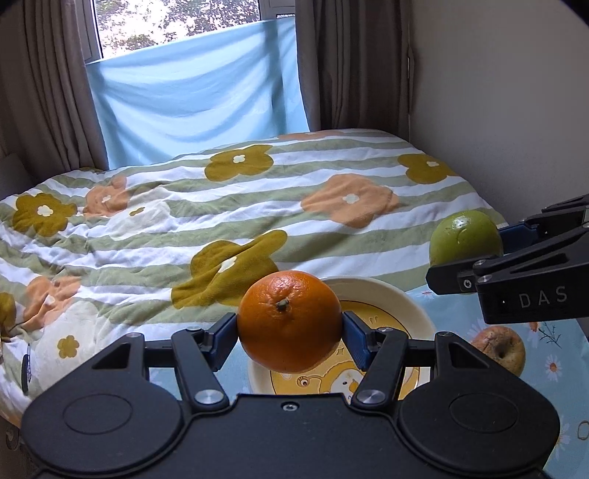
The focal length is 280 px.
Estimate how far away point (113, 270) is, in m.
0.681
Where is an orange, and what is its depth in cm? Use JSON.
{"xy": [289, 315], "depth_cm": 12.6}
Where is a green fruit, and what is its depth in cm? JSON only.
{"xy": [465, 235], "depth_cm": 13.6}
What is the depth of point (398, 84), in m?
1.112
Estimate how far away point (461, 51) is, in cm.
69.2
